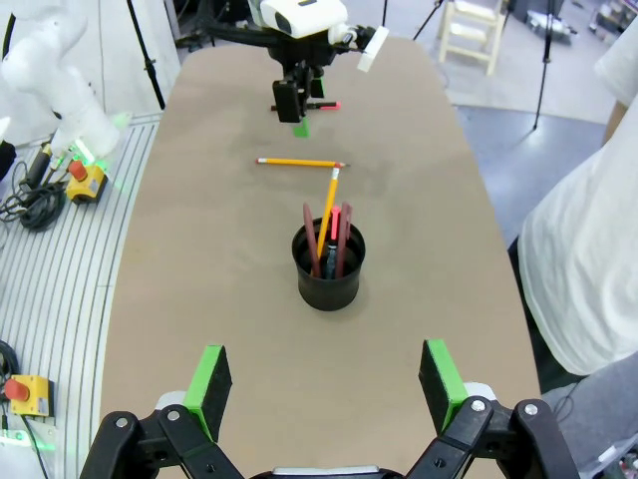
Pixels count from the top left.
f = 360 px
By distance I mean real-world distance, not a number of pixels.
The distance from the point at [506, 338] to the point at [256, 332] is 0.339 m.
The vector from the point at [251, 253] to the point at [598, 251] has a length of 0.511 m.
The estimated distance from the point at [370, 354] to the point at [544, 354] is 0.400 m.
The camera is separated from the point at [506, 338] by 0.443 m.
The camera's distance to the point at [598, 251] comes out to 0.415 m.
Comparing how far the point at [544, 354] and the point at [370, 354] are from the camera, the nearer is the point at [370, 354].
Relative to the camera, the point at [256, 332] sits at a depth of 0.459 m.
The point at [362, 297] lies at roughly 0.480 m from the camera.
